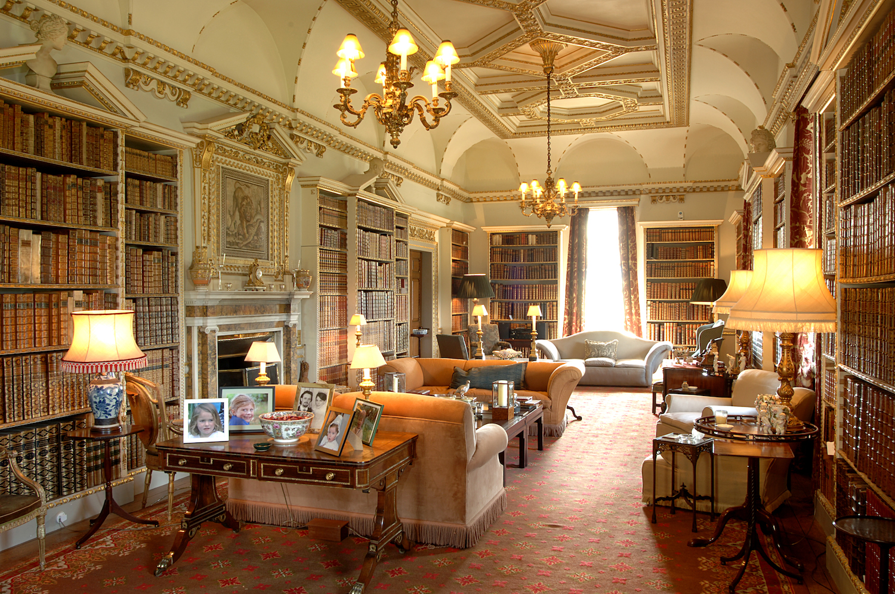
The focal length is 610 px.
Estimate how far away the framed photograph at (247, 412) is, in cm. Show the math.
Edges: (220, 396), (274, 396)
True size: about 33.8 cm
Apparent size = 274 - 220 = 54 px
Depth = focal length * true size / apparent size = 610 * 33.8 / 54 = 381.8 cm
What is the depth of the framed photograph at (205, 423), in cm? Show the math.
Edges: (182, 428), (229, 428)
True size: about 27.6 cm
Apparent size = 229 - 182 = 47 px
Depth = focal length * true size / apparent size = 610 * 27.6 / 47 = 358.2 cm
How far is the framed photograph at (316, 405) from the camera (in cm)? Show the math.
Edges: (314, 383), (314, 433)
True size: about 31.5 cm
Apparent size = 433 - 383 = 50 px
Depth = focal length * true size / apparent size = 610 * 31.5 / 50 = 384.3 cm
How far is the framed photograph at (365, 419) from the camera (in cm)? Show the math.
Edges: (363, 399), (351, 444)
True size: about 26.4 cm
Apparent size = sqrt((363 - 351)^2 + (444 - 399)^2) = 47 px
Depth = focal length * true size / apparent size = 610 * 26.4 / 47 = 342.6 cm
